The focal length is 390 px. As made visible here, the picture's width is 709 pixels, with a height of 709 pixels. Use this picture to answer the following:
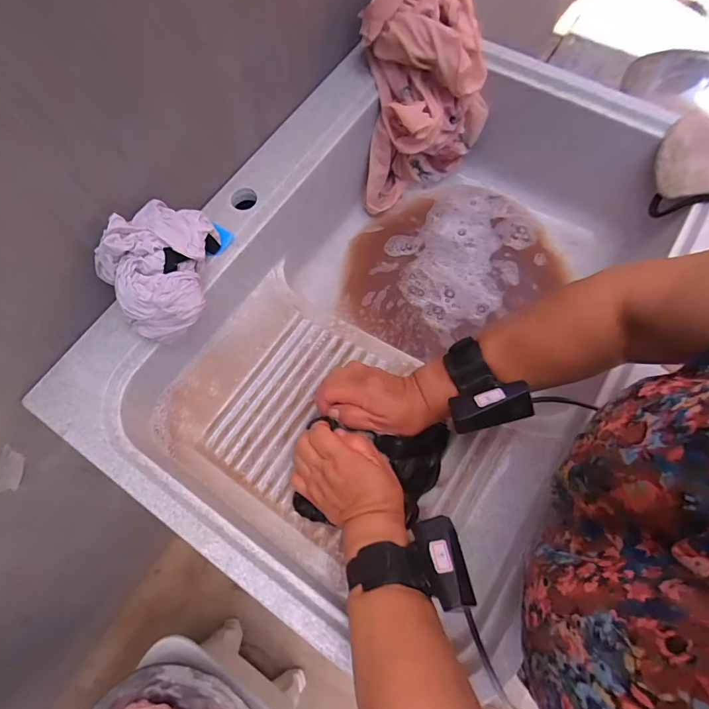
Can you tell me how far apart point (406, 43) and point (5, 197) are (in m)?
0.51

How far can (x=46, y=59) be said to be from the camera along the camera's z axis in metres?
0.29

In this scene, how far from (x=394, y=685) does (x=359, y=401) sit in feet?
0.75

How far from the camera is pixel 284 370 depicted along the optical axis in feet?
1.72

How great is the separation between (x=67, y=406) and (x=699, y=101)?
224.3 centimetres

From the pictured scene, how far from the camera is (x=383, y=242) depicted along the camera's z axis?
74.6 centimetres

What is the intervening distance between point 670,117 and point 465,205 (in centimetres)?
28.6

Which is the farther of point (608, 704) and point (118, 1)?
point (118, 1)

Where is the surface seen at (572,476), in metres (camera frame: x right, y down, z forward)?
(0.156, 0.090, 0.298)

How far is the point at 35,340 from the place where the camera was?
1.247 feet

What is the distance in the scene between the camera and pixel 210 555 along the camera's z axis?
1.181ft

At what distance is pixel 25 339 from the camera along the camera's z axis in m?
0.37

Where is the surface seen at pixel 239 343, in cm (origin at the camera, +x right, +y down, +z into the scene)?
(-16.5, -1.3, 54.3)

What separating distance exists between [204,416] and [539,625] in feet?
1.36

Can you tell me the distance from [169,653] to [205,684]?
0.391 ft

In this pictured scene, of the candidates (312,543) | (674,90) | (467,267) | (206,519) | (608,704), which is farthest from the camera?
(674,90)

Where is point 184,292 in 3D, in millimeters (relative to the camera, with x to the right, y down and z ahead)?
(-184, -66, 412)

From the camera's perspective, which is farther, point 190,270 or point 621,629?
point 190,270

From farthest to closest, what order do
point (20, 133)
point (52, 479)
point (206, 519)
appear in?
point (52, 479), point (206, 519), point (20, 133)

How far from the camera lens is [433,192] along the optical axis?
0.77 m

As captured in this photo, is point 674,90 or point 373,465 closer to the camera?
point 373,465

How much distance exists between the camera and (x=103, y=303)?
434mm

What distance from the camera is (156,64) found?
1.217ft
